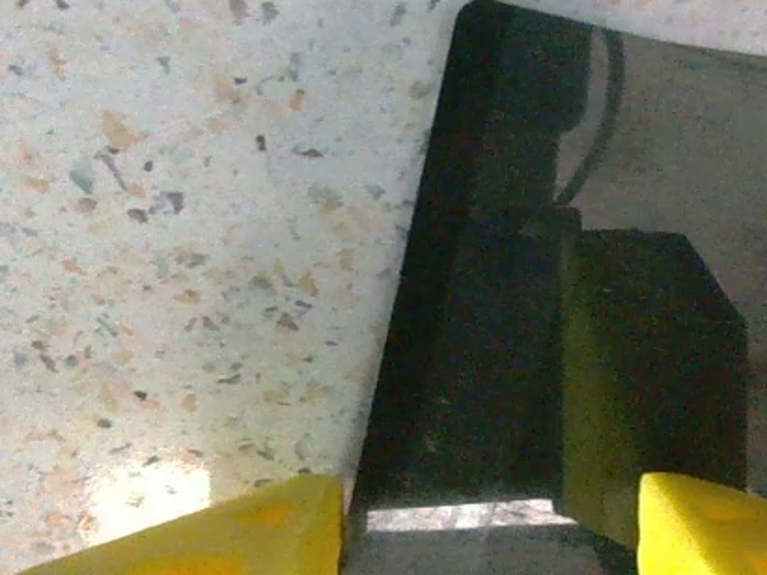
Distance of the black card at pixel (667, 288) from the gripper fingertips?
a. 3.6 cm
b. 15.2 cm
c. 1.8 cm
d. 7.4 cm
a. 3.6 cm

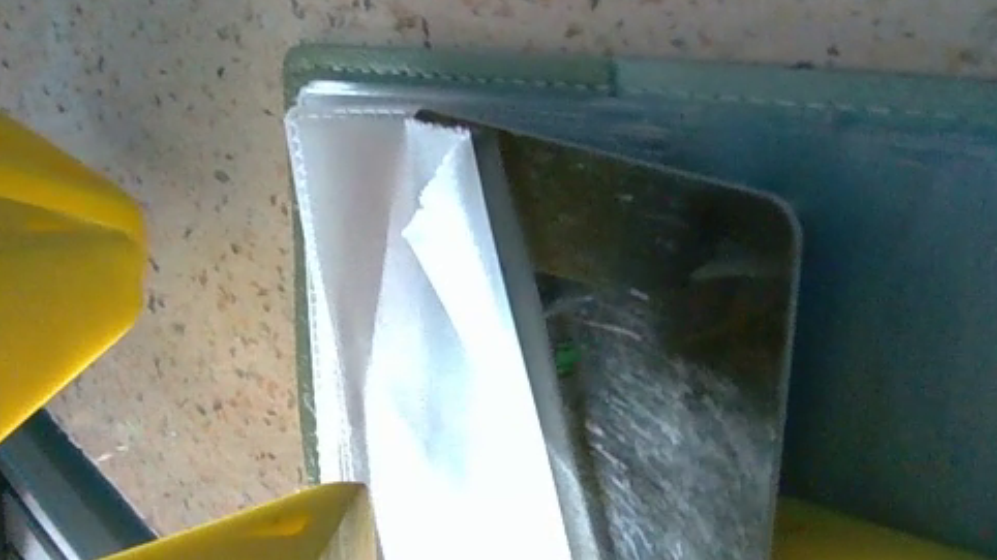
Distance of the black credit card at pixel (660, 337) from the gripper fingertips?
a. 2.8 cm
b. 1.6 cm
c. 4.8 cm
a. 2.8 cm

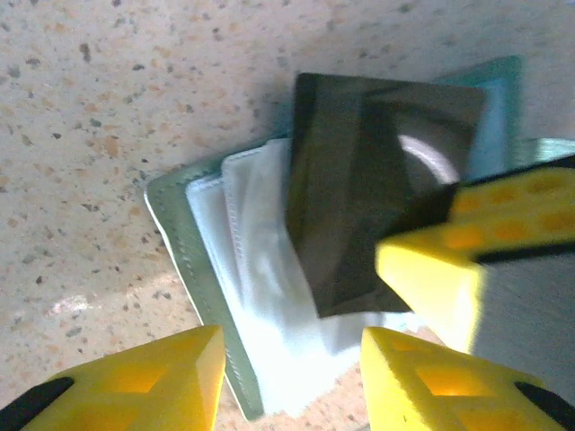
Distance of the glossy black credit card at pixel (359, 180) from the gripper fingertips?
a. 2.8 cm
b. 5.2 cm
b. 5.2 cm

